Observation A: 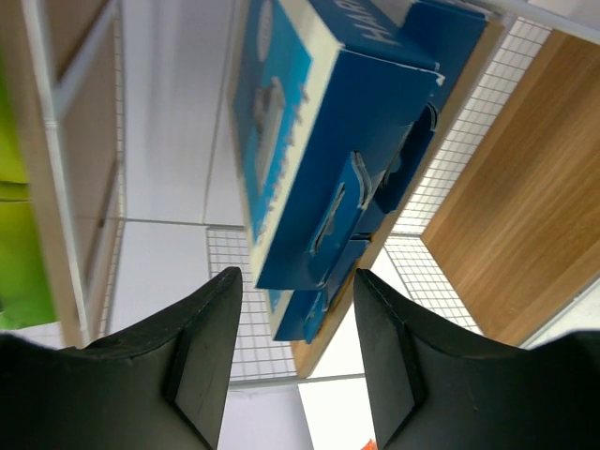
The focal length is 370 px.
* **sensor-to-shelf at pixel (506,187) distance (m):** 0.401
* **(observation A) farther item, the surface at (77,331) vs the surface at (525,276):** surface at (525,276)
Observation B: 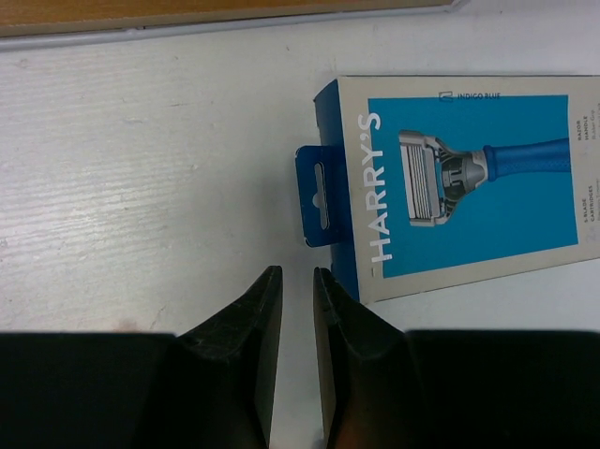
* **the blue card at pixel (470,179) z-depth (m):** 0.199
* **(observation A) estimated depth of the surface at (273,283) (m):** 0.166
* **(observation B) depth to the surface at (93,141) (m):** 0.175
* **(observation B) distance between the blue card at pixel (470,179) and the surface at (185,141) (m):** 0.152
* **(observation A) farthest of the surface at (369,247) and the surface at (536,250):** surface at (536,250)
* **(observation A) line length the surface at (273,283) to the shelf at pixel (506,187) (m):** 0.342
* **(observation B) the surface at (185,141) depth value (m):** 0.187
